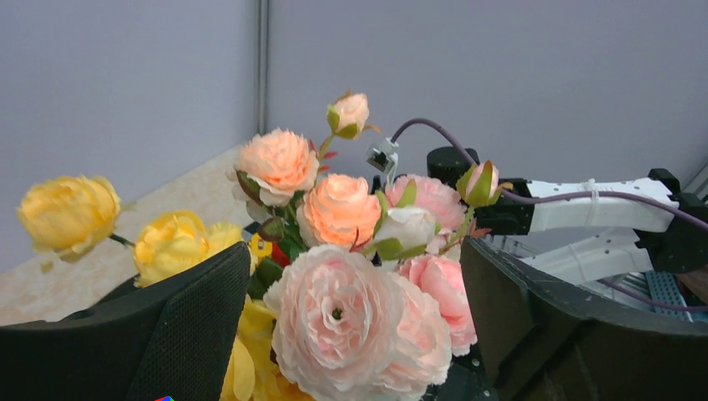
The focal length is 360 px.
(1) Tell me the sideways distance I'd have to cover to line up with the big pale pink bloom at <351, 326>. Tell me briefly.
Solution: Maybe 0.4 cm left.
